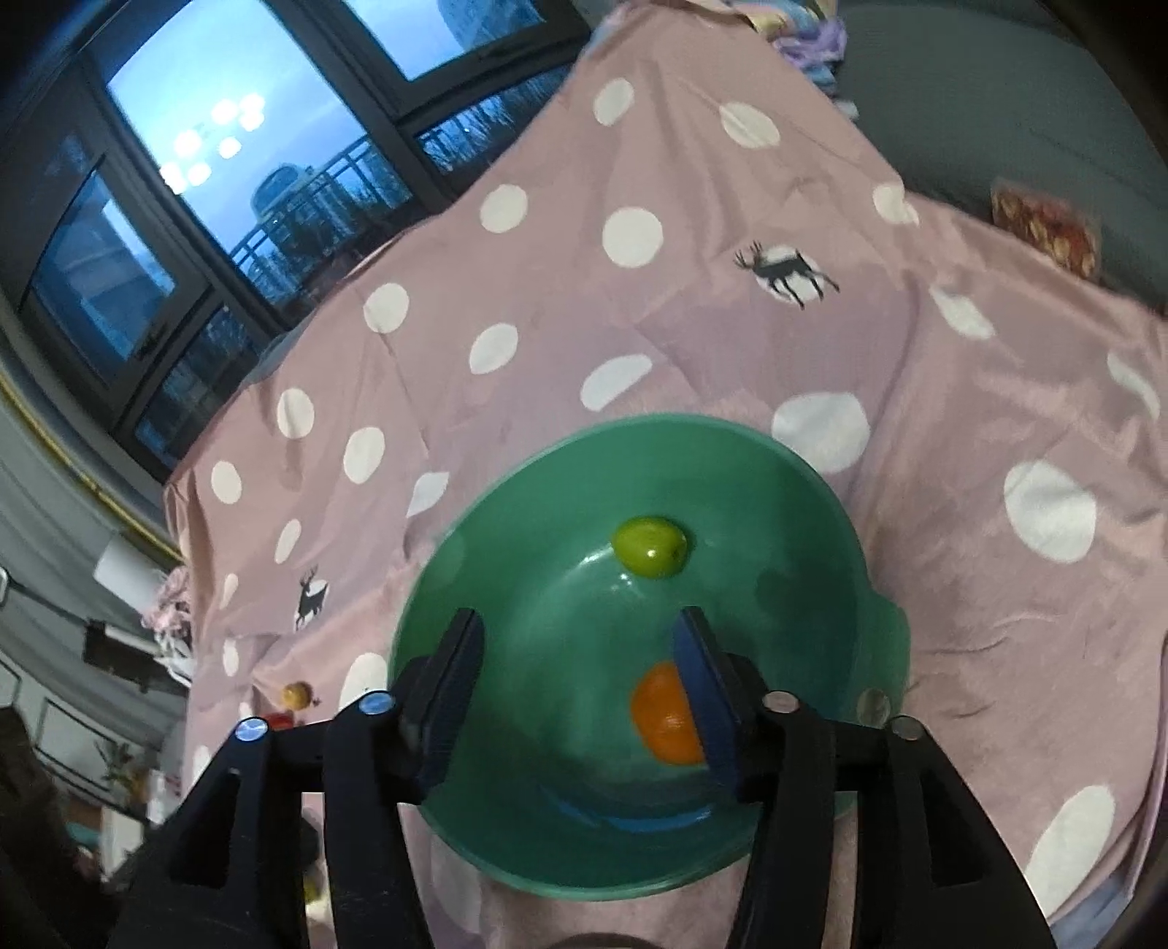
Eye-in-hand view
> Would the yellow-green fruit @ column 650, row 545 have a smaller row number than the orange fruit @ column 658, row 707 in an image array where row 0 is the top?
yes
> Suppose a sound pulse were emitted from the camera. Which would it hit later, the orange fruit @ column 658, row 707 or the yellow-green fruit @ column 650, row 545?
the yellow-green fruit
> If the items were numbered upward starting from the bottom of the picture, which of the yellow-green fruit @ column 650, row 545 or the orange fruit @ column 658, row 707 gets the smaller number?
the orange fruit
